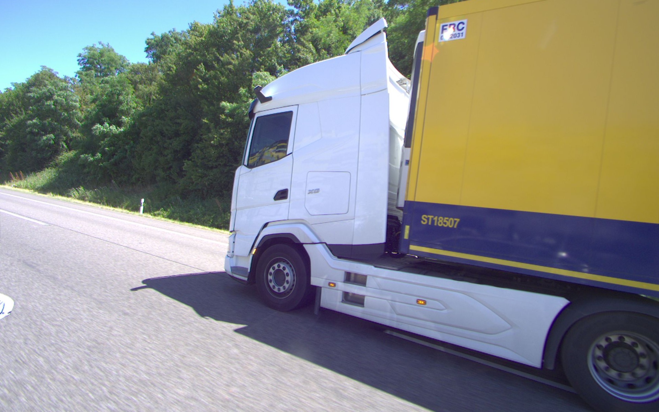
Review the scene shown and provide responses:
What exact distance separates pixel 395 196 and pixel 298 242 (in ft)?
5.23

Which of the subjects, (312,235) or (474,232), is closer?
(474,232)

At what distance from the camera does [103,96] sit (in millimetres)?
34760

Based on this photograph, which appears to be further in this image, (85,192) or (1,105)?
(1,105)

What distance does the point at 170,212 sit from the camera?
22.5 metres

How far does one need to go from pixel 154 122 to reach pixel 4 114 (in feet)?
143

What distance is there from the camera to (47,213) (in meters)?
15.4

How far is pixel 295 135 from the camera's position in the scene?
5147 millimetres

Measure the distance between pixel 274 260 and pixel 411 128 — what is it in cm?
268

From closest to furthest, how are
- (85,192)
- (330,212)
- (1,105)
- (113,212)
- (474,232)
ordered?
(474,232)
(330,212)
(113,212)
(85,192)
(1,105)

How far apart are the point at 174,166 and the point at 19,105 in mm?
45338

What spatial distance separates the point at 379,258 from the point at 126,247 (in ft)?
25.4

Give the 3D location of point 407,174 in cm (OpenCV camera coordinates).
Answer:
(94, -48, 416)

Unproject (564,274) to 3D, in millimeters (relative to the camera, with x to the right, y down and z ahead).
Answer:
(2204, 540, 3196)

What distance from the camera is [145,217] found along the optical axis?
2065 centimetres

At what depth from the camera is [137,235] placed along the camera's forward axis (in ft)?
38.6

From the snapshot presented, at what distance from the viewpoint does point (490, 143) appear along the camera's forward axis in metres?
3.65

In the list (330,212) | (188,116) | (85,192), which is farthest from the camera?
(85,192)

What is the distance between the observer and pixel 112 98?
1253 inches

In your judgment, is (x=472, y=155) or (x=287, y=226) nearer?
(x=472, y=155)

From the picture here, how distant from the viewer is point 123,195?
98.8 feet

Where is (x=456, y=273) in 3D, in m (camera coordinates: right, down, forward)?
(1.68, 0.75, 4.53)

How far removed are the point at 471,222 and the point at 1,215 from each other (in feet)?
54.0
